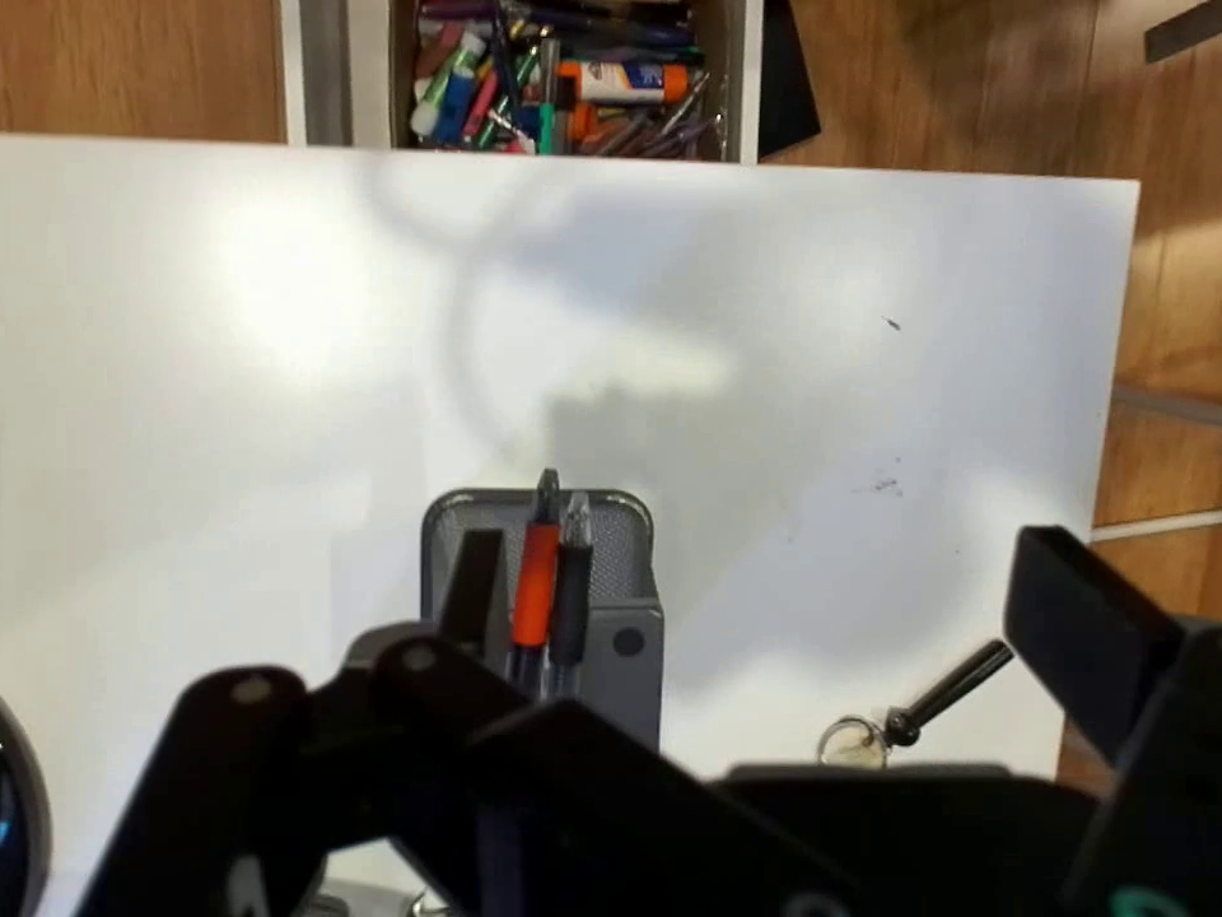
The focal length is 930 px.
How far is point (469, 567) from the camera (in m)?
0.141
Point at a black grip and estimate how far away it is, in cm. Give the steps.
Location: (572, 581)
Endpoints: (565, 664), (577, 547)
Size in the image = sqrt((577 - 565)^2 + (664 - 547)^2) = 118 px
Real size ≈ 3.7 cm
Depth = focal length * real size / size in the image = 930 * 3.7 / 118 = 29.2 cm
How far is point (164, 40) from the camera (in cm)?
100.0
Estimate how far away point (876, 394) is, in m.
0.408
